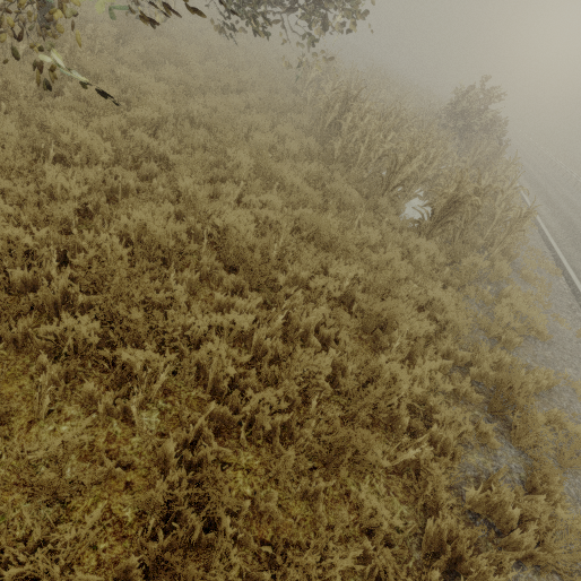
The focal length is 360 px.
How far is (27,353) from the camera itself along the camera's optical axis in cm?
337

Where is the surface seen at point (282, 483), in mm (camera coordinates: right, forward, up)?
(-72, 3237, -1755)

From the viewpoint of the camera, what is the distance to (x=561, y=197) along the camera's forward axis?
69.0 ft

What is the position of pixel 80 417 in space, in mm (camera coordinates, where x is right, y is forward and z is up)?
(-1766, 3095, -1079)

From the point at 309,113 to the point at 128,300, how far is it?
11194 millimetres

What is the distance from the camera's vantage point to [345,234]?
240 inches

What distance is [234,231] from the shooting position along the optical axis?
4.98 metres

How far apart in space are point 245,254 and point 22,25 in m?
3.58

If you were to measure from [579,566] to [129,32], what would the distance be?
624 inches

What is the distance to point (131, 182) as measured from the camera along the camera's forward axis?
5.56m

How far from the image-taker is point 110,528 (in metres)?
2.59

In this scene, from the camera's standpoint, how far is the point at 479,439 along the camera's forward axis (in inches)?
168

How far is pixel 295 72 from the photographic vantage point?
18842 mm

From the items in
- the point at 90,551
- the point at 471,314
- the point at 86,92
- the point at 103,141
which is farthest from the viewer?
the point at 86,92

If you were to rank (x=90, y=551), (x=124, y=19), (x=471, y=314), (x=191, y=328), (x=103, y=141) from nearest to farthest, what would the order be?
(x=90, y=551)
(x=191, y=328)
(x=103, y=141)
(x=471, y=314)
(x=124, y=19)

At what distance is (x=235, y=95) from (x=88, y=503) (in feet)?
37.8

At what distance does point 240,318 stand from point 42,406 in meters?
1.86

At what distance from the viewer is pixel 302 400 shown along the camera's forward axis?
4010 mm

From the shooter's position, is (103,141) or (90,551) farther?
(103,141)

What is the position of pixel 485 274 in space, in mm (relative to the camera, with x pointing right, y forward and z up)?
(4586, 8327, 376)

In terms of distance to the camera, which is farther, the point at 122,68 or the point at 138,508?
the point at 122,68

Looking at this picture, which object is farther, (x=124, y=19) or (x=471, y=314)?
(x=124, y=19)

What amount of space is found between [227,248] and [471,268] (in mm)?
5370
